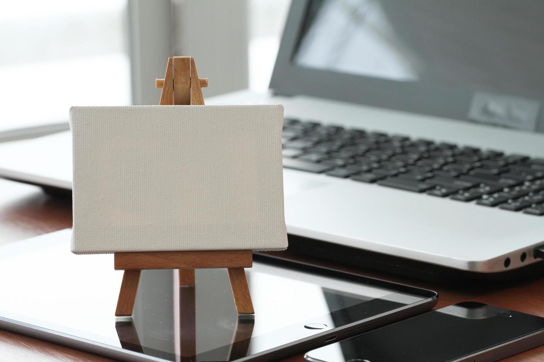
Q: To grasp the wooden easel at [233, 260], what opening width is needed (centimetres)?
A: ~6.1 cm
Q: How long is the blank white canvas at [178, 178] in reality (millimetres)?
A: ~91 mm
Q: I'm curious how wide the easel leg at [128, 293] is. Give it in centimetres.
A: ~0.8 cm
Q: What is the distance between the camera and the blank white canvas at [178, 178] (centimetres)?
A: ~48.7 cm
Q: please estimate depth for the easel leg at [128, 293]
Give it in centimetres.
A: ~49.7 cm
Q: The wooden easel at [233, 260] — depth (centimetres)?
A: ~49.6 cm
